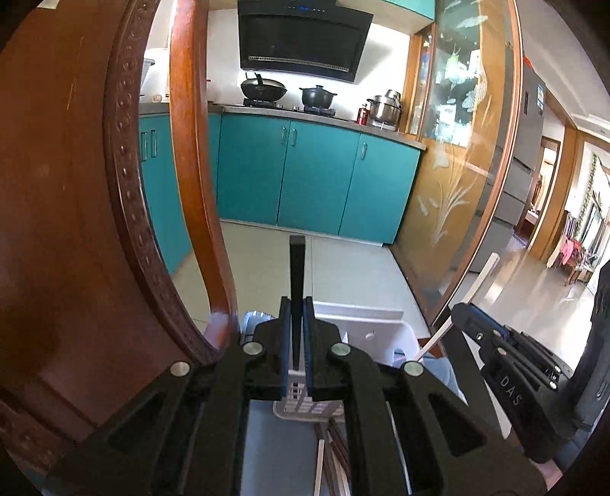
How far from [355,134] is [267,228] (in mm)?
851

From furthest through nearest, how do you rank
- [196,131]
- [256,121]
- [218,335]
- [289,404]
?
[256,121] → [218,335] → [289,404] → [196,131]

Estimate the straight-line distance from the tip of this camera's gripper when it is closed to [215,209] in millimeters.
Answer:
167

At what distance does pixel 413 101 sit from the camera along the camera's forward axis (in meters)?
1.429

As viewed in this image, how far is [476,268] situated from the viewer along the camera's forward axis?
1493mm

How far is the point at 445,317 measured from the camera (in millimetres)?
1072

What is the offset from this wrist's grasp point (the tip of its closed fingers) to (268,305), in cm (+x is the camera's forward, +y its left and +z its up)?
(88.6, 11.8, -22.8)

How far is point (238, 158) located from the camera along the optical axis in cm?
136.5

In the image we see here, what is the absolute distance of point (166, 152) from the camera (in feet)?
2.508

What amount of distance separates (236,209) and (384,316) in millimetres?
1431

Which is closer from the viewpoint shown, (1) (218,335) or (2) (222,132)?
(1) (218,335)

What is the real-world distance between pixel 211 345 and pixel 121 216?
0.556ft

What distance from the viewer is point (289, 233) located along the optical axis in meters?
1.598

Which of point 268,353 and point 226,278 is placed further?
point 226,278

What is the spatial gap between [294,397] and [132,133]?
10.58 inches

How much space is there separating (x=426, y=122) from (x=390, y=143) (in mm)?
371

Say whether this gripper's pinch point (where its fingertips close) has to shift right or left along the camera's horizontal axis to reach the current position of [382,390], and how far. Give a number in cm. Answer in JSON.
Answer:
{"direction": "right", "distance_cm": 2.5}

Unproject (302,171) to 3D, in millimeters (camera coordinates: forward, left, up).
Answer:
(1399, -47, 460)

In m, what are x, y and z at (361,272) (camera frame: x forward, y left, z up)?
(1.344, -0.398, -0.160)

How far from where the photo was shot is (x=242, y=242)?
140.7 centimetres

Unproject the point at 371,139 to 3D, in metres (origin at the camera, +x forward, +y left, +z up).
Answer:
(1.268, -0.467, 0.650)

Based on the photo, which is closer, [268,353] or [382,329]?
[268,353]

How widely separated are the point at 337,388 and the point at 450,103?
1532 mm

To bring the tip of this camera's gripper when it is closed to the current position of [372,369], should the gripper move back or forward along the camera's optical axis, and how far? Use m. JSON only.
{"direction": "back", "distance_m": 0.067}

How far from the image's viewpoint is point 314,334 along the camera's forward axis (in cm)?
8.6

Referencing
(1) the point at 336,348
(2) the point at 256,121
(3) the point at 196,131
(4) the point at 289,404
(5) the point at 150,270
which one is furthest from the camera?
(2) the point at 256,121

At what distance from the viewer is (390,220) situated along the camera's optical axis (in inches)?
60.43
